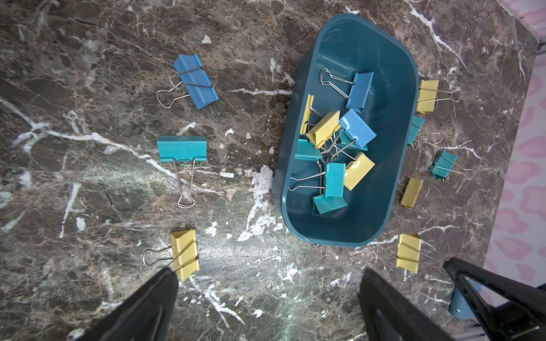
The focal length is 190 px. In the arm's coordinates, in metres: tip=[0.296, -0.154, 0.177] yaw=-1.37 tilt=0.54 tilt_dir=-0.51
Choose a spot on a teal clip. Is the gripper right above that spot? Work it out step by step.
Teal clip: pixel (179, 148)
Where the gripper would land: (220, 203)
Error right in the picture ~ -0.046 m
Error up in the picture ~ 0.065 m
Picture right, in the arm's axes = (cos(yaw), sin(yaw)) = (cos(-1.37), sin(-1.37)) = (0.199, -0.980)
Picture up, in the arm's axes = (-sin(yaw), cos(yaw)) = (0.980, 0.199)
Move = error right * picture right + error up * picture up = -0.046 * (0.199, -0.980) + 0.065 * (0.980, 0.199) = (0.055, 0.058) m
New position = tip + move = (0.296, -0.154) + (0.055, 0.058) = (0.351, -0.096) m
Distance to move = sqrt(0.055**2 + 0.058**2) = 0.080 m
Lined up (within 0.02 m)? 0.080 >= 0.02, so no
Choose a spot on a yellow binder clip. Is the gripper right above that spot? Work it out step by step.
Yellow binder clip: pixel (427, 101)
Where the gripper would land: (220, 203)
Error right in the picture ~ 0.350 m
Error up in the picture ~ 0.145 m
Picture right, in the arm's axes = (cos(yaw), sin(yaw)) = (cos(-1.37), sin(-1.37)) = (0.199, -0.980)
Picture up, in the arm's axes = (-sin(yaw), cos(yaw)) = (0.980, 0.199)
Move = error right * picture right + error up * picture up = 0.350 * (0.199, -0.980) + 0.145 * (0.980, 0.199) = (0.212, -0.314) m
New position = tip + move = (0.296, -0.154) + (0.212, -0.314) = (0.508, -0.468) m
Distance to move = sqrt(0.212**2 + (-0.314)**2) = 0.379 m
Lined up (within 0.02 m)? 0.379 >= 0.02, so no
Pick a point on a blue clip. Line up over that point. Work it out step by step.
Blue clip: pixel (188, 65)
Where the gripper would land: (220, 203)
Error right in the picture ~ -0.033 m
Error up in the picture ~ 0.149 m
Picture right, in the arm's axes = (cos(yaw), sin(yaw)) = (cos(-1.37), sin(-1.37)) = (0.199, -0.980)
Picture up, in the arm's axes = (-sin(yaw), cos(yaw)) = (0.980, 0.199)
Move = error right * picture right + error up * picture up = -0.033 * (0.199, -0.980) + 0.149 * (0.980, 0.199) = (0.139, 0.062) m
New position = tip + move = (0.296, -0.154) + (0.139, 0.062) = (0.435, -0.092) m
Distance to move = sqrt(0.139**2 + 0.062**2) = 0.152 m
Lined up to begin with (within 0.02 m)? 0.152 >= 0.02, so no
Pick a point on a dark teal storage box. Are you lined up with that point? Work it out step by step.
Dark teal storage box: pixel (353, 46)
Where the gripper would land: (220, 203)
Error right in the picture ~ 0.166 m
Error up in the picture ~ 0.190 m
Picture right, in the arm's axes = (cos(yaw), sin(yaw)) = (cos(-1.37), sin(-1.37)) = (0.199, -0.980)
Picture up, in the arm's axes = (-sin(yaw), cos(yaw)) = (0.980, 0.199)
Move = error right * picture right + error up * picture up = 0.166 * (0.199, -0.980) + 0.190 * (0.980, 0.199) = (0.219, -0.125) m
New position = tip + move = (0.296, -0.154) + (0.219, -0.125) = (0.515, -0.279) m
Distance to move = sqrt(0.219**2 + (-0.125)**2) = 0.252 m
Lined up (within 0.02 m)? 0.252 >= 0.02, so no
